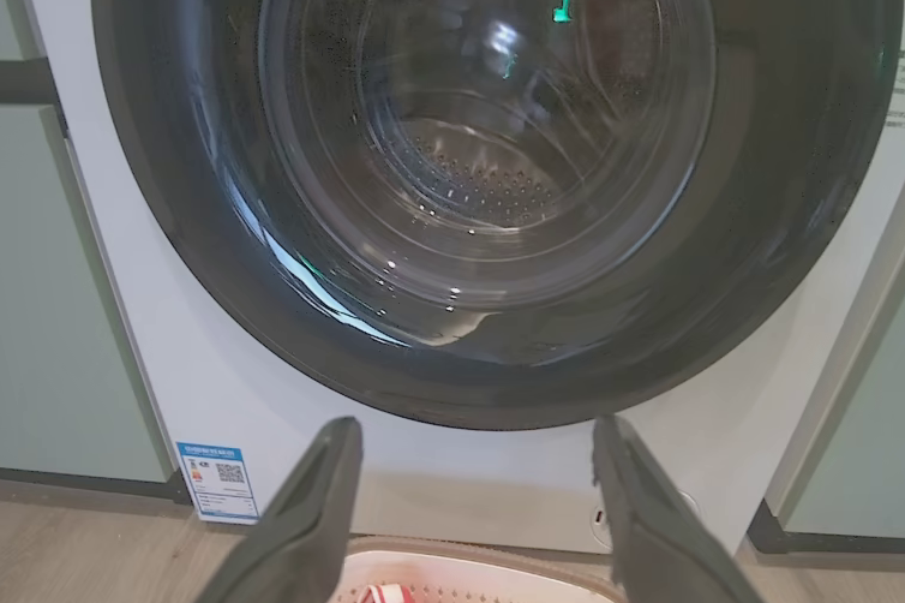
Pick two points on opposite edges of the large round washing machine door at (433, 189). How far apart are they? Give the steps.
True size ≈ 47.3 cm
Endpoints: (141, 189), (858, 189)
Size in pixels = 858 - 141 = 717 px
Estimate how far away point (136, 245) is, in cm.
47.4
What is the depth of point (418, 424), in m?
0.562
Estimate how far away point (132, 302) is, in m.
0.505
